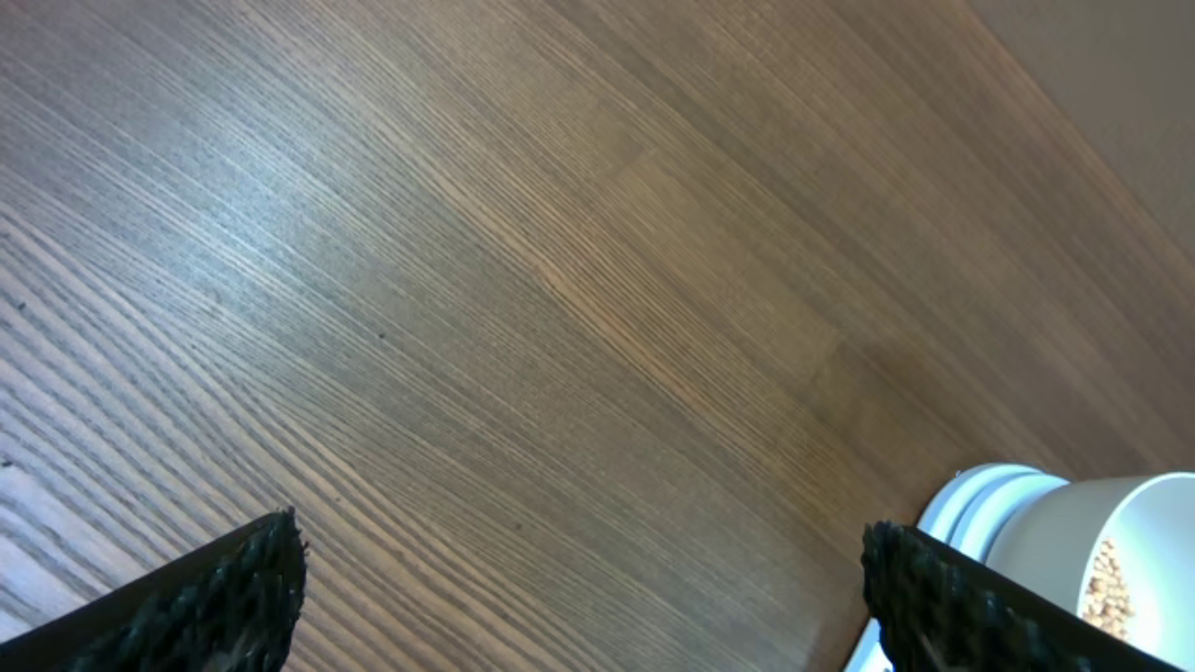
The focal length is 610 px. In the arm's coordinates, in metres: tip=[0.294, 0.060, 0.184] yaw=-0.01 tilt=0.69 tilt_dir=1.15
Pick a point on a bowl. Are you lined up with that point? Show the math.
Bowl: pixel (1147, 512)
Spot straight below the gripper: (461, 475)
Offset right in the picture: about 0.365 m
Offset up in the picture: about -0.020 m
Picture right, in the arm's axes = (cos(yaw), sin(yaw)) = (cos(-0.01), sin(-0.01)) = (1.000, -0.010)
Picture up, in the arm's axes = (-sin(yaw), cos(yaw)) = (0.010, 1.000)
Move = offset right * picture right + offset up * picture up = 0.365 * (1.000, -0.010) + (-0.020) * (0.010, 1.000) = (0.365, -0.024) m
Goal = tip + move = (0.294, 0.060) + (0.365, -0.024) = (0.659, 0.036) m
Length of the move = sqrt(0.365^2 + (-0.024)^2) = 0.366 m
Lined up (within 0.02 m)? 0.366 >= 0.02, so no
